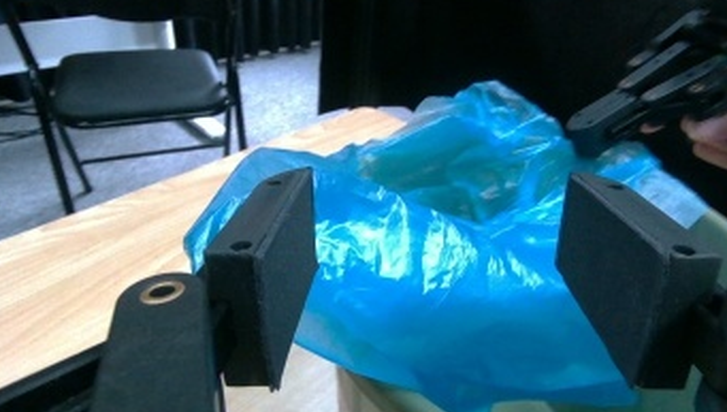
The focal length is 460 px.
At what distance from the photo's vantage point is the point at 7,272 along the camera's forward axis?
1.399 feet

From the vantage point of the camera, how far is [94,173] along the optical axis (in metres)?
1.59

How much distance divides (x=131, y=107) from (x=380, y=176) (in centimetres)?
99.5

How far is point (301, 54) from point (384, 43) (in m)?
1.24

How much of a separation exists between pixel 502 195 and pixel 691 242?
0.552 ft

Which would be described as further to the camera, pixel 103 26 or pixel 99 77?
pixel 103 26

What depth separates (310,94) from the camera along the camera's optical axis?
7.306 ft

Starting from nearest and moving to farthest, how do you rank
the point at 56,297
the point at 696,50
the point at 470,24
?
the point at 696,50 < the point at 56,297 < the point at 470,24

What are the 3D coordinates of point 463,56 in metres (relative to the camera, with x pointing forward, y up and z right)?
(1.470, 0.485, 0.327)

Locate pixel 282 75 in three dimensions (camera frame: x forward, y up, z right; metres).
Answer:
(2.390, 0.669, -0.411)

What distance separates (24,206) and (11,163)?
268 millimetres

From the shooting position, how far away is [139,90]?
1122 mm

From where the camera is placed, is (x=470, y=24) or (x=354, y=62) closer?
(x=470, y=24)

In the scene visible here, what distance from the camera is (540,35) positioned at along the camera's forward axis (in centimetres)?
127.7

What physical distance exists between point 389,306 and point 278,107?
2018 millimetres

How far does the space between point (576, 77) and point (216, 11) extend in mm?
945

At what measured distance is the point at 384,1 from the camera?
4.769 feet

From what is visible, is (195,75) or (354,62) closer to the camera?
(195,75)

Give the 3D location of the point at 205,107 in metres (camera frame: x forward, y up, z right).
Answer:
(1.137, 0.237, -0.378)

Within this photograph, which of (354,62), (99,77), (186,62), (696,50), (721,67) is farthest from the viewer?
(354,62)

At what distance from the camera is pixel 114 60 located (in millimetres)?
1251

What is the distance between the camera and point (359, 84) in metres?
1.63

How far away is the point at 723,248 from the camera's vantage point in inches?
8.88
